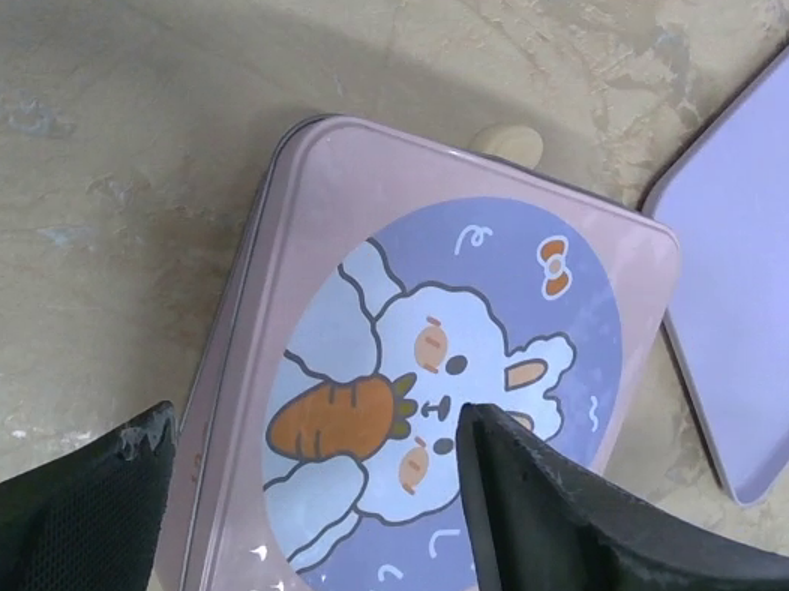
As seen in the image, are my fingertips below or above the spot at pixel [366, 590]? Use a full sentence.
The fingertips appear above the spot at pixel [366, 590] in the image.
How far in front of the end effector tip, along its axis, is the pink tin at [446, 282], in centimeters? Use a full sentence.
The along-axis distance from the fingertips to the pink tin at [446, 282] works out to 7.5 cm.
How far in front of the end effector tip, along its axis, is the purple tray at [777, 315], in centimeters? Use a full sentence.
The along-axis distance from the fingertips to the purple tray at [777, 315] works out to 22.4 cm.
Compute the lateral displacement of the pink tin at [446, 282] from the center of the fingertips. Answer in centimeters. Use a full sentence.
The lateral shift required before the jaws line up with the pink tin at [446, 282] is 3.6 cm right.
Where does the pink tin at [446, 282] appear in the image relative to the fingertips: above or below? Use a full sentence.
The pink tin at [446, 282] appears above the fingertips in the image.
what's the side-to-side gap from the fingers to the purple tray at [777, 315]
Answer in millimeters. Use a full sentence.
The lateral move that lines the hand up with the purple tray at [777, 315] is 304 mm right.
